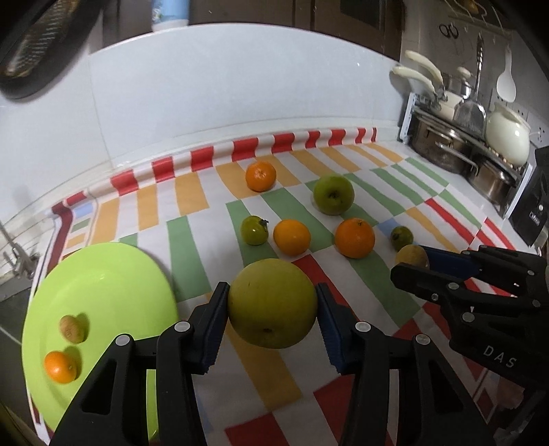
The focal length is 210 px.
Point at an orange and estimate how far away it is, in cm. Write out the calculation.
Position in the image: (290, 234)
Opposite edges: (281, 220), (302, 252)
Size in the image = sqrt((302 - 281)^2 + (252 - 220)^2) = 38 px
Real size: about 3.6 cm
Depth = focal length * real size / size in the image = 210 * 3.6 / 38 = 19.9 cm
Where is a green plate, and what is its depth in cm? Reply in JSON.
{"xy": [113, 287], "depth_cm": 15.7}
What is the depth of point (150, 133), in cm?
26.4
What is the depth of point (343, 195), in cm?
22.3
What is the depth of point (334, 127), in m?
0.402
